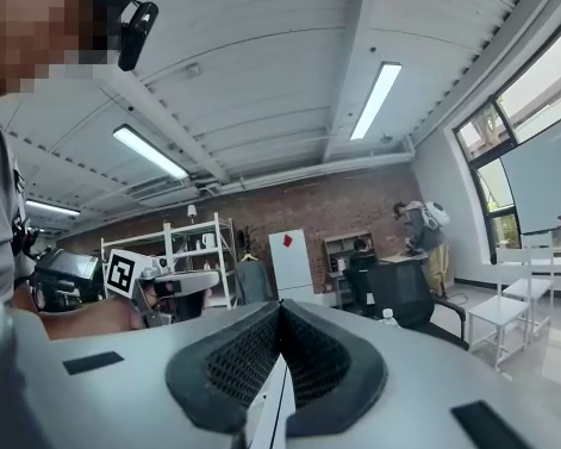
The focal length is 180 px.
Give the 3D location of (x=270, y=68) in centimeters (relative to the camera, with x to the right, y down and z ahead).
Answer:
(-9.0, -144.7, 133.9)

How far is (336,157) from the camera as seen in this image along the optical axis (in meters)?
3.36

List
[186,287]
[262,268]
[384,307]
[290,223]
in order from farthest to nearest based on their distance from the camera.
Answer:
[290,223]
[262,268]
[384,307]
[186,287]

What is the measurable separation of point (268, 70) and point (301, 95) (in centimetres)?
52.3

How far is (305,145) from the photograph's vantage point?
9.384ft

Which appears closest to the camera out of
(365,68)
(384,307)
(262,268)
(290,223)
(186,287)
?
(186,287)

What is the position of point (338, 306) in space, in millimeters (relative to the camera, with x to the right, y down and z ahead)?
(977, 1394, 2843)

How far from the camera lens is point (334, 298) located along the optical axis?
3.05 meters

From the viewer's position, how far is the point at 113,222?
12.200ft

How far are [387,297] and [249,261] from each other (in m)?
2.04

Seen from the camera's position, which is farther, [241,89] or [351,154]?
[351,154]

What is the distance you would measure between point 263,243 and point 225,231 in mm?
768

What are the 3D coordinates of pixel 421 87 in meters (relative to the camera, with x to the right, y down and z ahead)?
(1.833, -1.749, 1.601)

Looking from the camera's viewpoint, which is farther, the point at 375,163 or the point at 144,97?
the point at 375,163

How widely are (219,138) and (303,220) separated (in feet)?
6.48

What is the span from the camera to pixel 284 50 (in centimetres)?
116.4

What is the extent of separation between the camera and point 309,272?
2.59 metres

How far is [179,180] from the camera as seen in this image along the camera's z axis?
2813mm

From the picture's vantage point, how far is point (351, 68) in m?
1.22

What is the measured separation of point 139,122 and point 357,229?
3656 mm

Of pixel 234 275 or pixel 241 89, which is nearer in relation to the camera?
pixel 241 89

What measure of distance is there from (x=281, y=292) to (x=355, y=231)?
1.71 metres

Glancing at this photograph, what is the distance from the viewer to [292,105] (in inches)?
74.11
